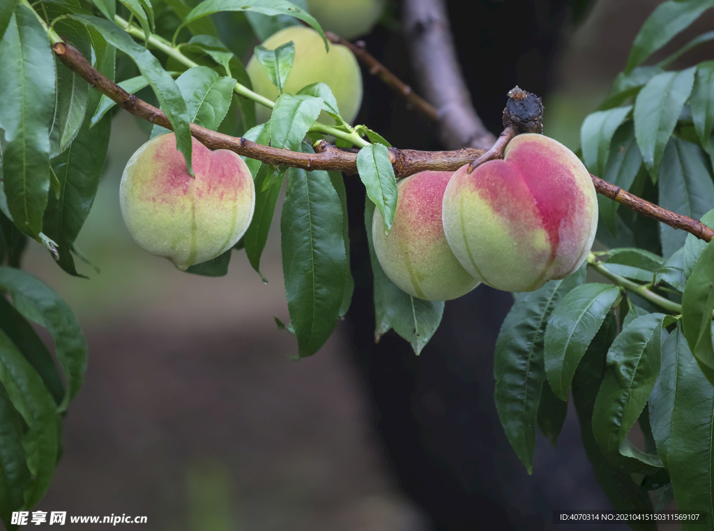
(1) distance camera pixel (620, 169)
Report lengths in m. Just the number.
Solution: 0.469
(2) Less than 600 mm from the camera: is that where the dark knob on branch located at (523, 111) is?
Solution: Yes.
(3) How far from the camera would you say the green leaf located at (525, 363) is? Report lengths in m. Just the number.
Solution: 0.400
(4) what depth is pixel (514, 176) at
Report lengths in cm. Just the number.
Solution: 31.0
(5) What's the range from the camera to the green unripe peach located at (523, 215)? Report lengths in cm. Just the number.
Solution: 30.7
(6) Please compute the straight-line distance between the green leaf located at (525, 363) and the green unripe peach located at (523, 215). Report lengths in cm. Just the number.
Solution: 11.9
